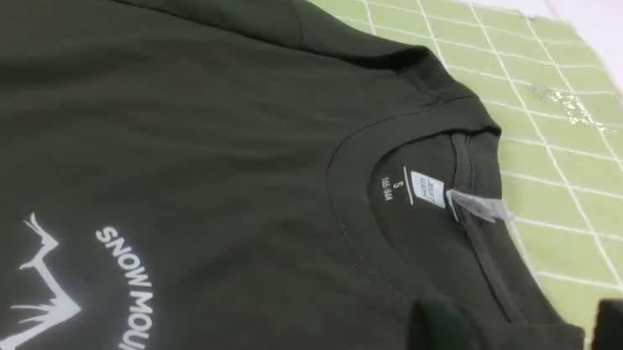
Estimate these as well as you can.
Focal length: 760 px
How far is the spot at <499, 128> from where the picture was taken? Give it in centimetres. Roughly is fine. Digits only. 46
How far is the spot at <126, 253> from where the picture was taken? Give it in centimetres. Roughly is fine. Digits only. 32
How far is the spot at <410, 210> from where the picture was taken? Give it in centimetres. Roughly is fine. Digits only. 39
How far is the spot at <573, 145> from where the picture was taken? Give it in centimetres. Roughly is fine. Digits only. 51
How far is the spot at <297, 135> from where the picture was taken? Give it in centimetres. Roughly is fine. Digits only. 42
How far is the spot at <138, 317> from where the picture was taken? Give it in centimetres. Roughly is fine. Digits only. 30
